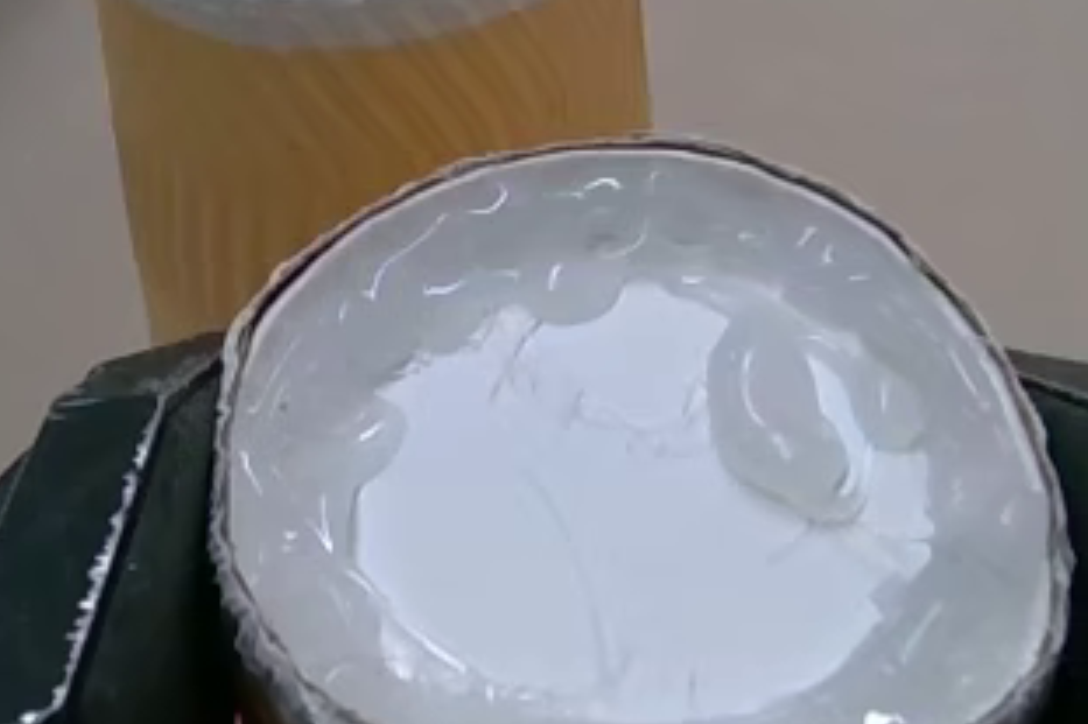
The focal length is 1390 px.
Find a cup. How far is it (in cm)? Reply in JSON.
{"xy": [641, 554], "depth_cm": 7.6}
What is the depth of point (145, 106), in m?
0.127
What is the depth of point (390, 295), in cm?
8.8
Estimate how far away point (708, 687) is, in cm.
7.0
